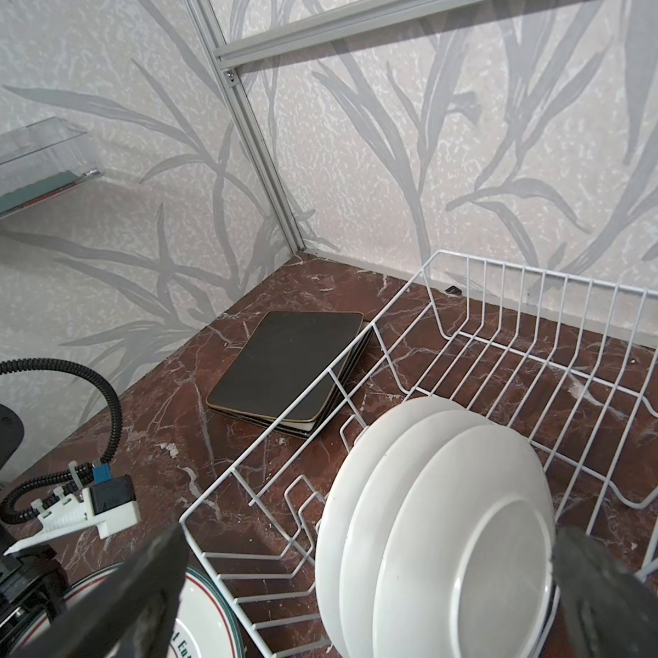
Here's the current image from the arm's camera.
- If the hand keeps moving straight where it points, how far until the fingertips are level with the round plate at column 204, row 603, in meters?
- 0.156 m forward.
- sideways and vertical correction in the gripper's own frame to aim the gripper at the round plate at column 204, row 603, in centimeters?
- Shift 15.7 cm to the left and 30.8 cm down.
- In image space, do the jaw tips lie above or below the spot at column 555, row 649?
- In the image, the jaw tips are above the spot at column 555, row 649.
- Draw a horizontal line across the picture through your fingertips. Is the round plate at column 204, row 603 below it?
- Yes.
